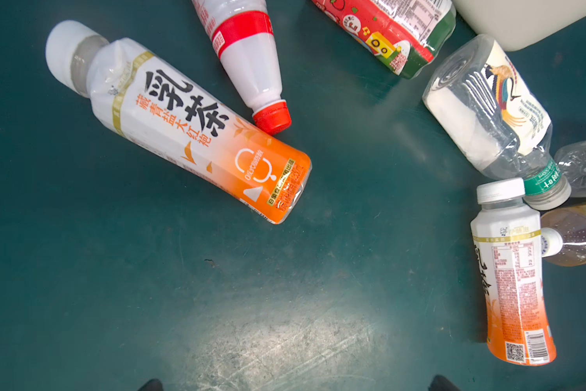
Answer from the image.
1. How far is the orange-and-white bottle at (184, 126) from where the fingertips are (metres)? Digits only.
0.162
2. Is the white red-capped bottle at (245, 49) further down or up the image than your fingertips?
up
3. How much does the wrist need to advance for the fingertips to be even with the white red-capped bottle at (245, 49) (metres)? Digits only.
0.170
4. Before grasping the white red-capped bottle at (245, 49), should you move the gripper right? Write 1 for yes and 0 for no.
0
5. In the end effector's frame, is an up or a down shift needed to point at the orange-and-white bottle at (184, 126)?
up
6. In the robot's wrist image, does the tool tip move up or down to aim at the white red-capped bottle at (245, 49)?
up
